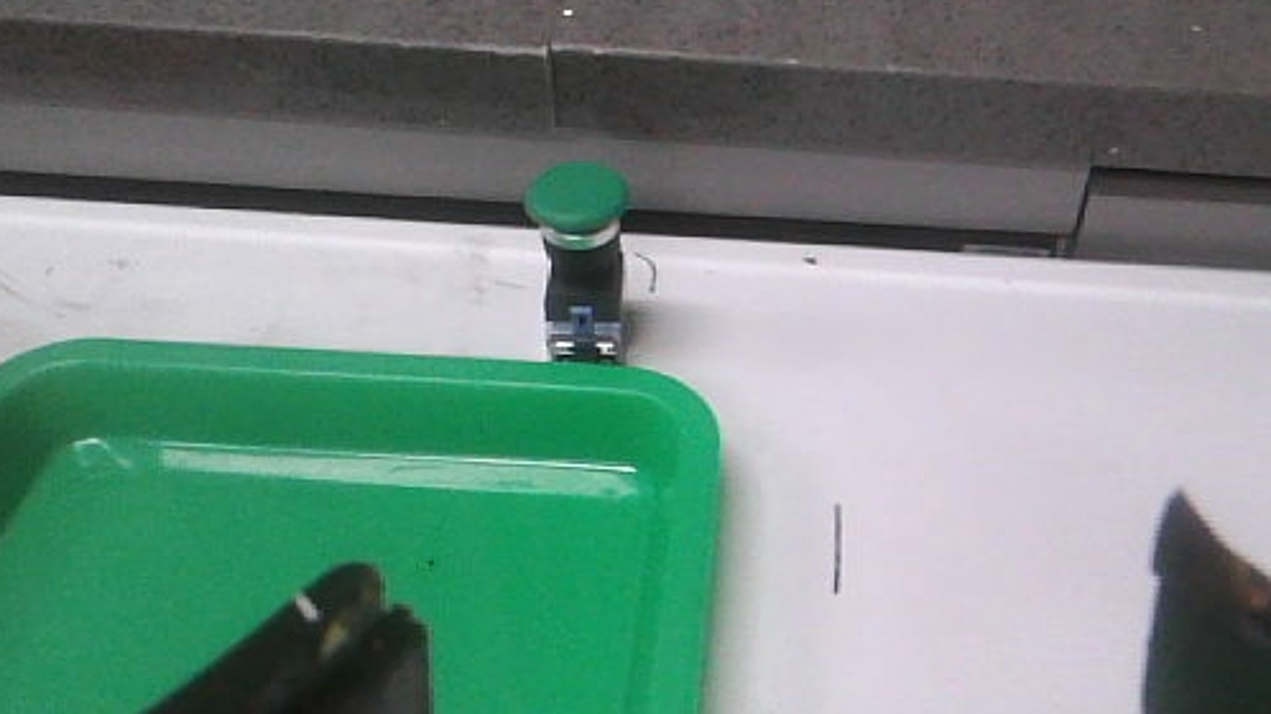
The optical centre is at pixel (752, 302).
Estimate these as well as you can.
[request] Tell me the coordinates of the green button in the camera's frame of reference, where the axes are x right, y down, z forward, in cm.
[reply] (-6.4, -3.8, 45.5)
